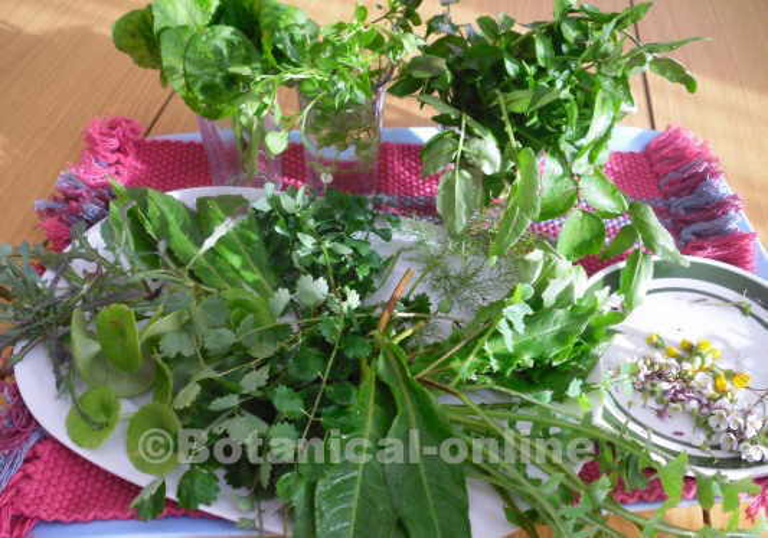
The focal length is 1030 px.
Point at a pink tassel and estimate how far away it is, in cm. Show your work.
Pixel: (726, 250)
Edge pixels: (685, 247), (754, 251)
Apparent span = √((754 − 685)² + (251 − 247)²) = 69 px
True span ≈ 5.8 cm
Distance from the camera = focal length × true span ÷ apparent span = 1030 × 5.8 ÷ 69 = 86.6 cm
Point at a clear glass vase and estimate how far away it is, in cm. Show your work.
Pixel: (343, 144)
Edge pixels: (342, 189), (346, 107)
Apparent span = √((346 − 342)² + (189 − 107)²) = 82 px
True span ≈ 6.6 cm
Distance from the camera = focal length × true span ÷ apparent span = 1030 × 6.6 ÷ 82 = 82.9 cm
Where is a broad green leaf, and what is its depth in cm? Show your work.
Pixel: (519, 205)
Edge pixels: (503, 254), (535, 155)
Apparent span = √((535 − 503)² + (254 − 155)²) = 104 px
True span ≈ 6.8 cm
Distance from the camera = focal length × true span ÷ apparent span = 1030 × 6.8 ÷ 104 = 67.3 cm
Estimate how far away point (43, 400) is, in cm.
71.4
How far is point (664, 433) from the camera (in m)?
0.74
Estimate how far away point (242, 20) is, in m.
0.76
